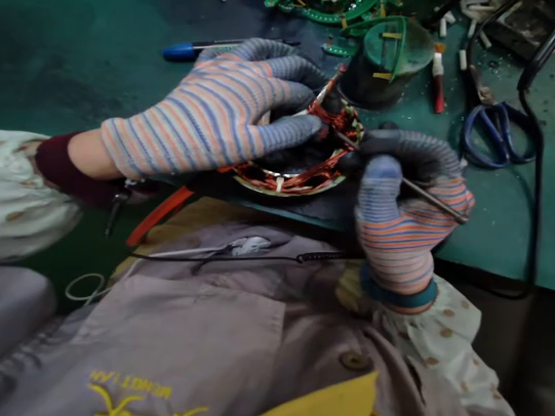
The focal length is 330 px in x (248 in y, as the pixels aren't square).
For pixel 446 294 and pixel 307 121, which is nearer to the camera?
pixel 307 121

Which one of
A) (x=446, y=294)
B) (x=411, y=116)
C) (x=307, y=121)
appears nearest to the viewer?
(x=307, y=121)

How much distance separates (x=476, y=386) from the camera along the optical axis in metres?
0.308

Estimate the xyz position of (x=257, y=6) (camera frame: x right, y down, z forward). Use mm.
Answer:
(-20, -279, 313)

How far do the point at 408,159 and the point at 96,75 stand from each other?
0.309 m

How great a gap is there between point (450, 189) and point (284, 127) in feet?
0.362

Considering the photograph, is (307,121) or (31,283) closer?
(307,121)

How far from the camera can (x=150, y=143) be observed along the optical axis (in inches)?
6.78

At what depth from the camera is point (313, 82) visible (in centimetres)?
20.9

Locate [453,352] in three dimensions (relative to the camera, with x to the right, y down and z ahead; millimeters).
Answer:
(148, 159, 288)

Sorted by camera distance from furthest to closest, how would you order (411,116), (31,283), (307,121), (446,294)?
1. (411,116)
2. (446,294)
3. (31,283)
4. (307,121)

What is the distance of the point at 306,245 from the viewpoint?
0.414 metres

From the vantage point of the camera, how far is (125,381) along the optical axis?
17.1 cm

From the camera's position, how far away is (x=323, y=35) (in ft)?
1.038

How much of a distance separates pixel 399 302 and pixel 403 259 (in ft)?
0.217

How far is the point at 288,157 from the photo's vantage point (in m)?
0.315

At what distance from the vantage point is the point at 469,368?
0.322 m

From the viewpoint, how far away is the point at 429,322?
0.279 metres

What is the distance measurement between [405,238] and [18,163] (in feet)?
0.750

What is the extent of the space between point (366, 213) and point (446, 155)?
66mm

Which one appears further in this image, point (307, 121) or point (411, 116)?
point (411, 116)

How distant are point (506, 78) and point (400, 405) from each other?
403 mm

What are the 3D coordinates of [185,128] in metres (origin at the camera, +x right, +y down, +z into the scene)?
(-0.049, -0.057, 0.171)
